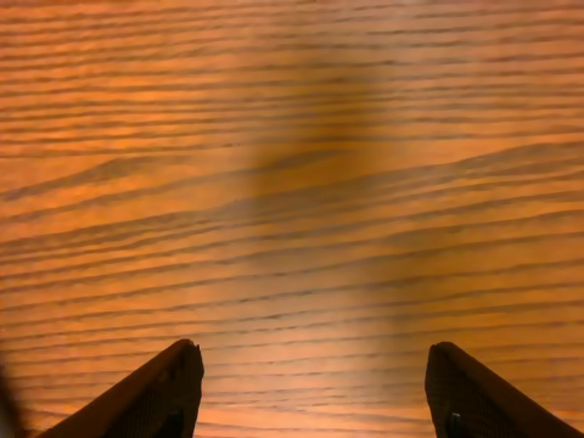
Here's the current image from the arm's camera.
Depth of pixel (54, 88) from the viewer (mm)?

155 millimeters

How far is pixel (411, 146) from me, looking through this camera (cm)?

14.6 centimeters

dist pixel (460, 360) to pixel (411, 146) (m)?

0.090 meters

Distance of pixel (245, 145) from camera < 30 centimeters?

yep

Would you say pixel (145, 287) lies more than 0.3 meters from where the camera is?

nope

